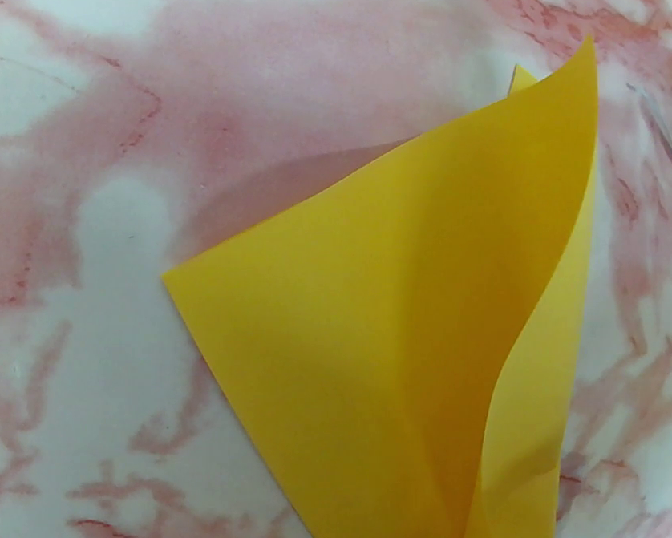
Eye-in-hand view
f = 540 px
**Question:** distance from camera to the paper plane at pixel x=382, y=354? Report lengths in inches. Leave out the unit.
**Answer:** 3.3

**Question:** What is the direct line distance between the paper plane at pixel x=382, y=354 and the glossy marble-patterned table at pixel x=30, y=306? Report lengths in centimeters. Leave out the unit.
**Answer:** 5.3

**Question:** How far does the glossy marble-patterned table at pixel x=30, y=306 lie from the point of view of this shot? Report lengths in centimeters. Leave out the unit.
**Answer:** 6.3

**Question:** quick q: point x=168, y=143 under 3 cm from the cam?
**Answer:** no

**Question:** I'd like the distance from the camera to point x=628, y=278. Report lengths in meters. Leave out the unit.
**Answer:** 0.119

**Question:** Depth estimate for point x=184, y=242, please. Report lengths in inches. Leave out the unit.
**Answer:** 2.9

